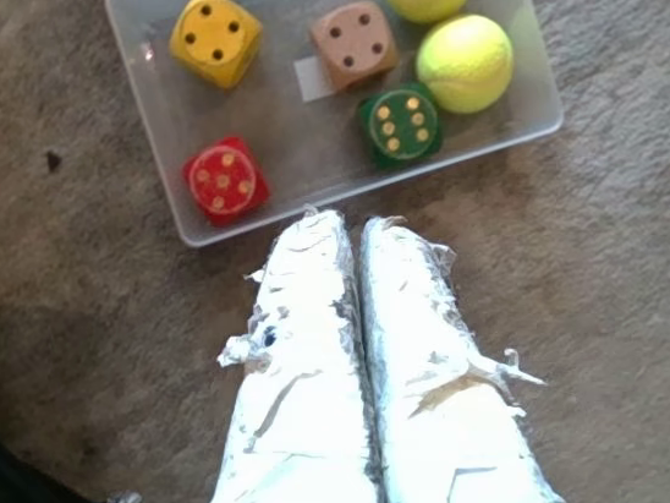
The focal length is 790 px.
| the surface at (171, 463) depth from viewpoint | 609 mm. |
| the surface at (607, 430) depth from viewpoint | 629 mm. |
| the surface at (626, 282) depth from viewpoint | 625 mm. |
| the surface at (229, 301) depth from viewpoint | 605 mm. |
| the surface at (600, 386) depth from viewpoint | 627 mm. |
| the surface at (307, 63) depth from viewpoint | 597 mm. |
